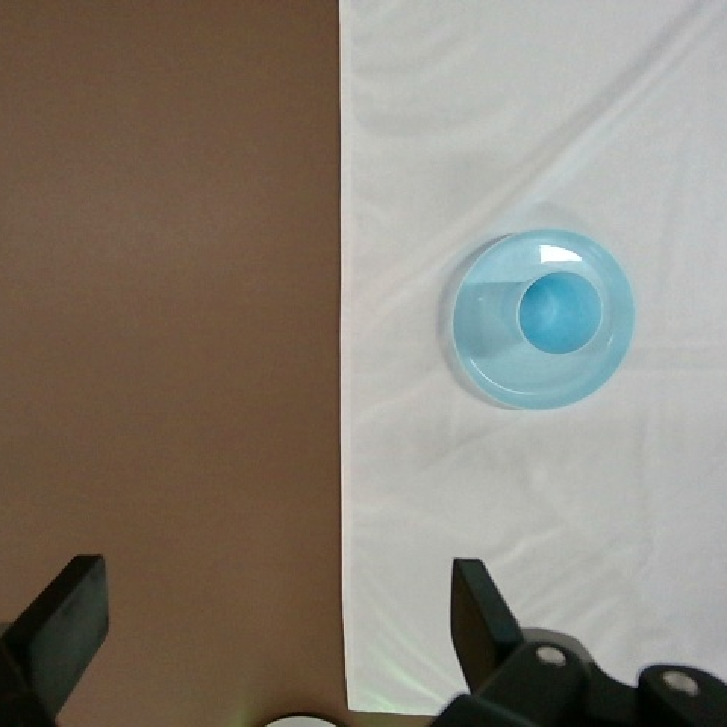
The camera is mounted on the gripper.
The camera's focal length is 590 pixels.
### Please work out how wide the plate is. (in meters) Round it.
0.19 m

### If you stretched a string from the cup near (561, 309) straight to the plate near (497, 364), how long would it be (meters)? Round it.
0.08 m

